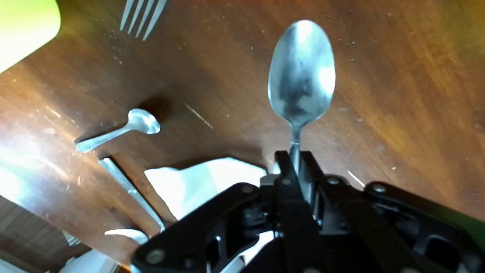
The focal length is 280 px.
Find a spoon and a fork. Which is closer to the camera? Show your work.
Spoon: pixel (302, 68), depth ≈ 14.6 cm
Fork: pixel (127, 12), depth ≈ 21.9 cm
Comparison: 14.6 < 21.9
Closer: spoon
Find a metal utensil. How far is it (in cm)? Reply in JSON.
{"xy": [107, 162], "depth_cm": 32.9}
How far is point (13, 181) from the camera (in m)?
0.389
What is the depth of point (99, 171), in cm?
34.6
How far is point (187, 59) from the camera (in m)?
0.235
